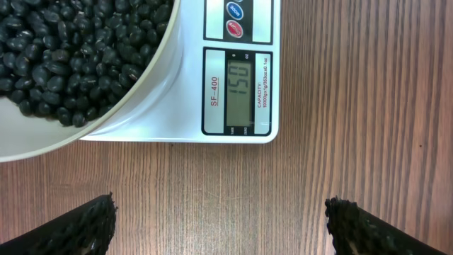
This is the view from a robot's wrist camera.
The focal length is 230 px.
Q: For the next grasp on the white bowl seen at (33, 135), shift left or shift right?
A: Left for the white bowl seen at (33, 135).
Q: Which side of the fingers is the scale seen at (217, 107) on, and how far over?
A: Looks like 0.7cm to the left.
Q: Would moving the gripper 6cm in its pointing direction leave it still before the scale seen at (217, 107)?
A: yes
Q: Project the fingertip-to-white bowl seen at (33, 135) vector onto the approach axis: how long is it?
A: Approximately 4.1cm.
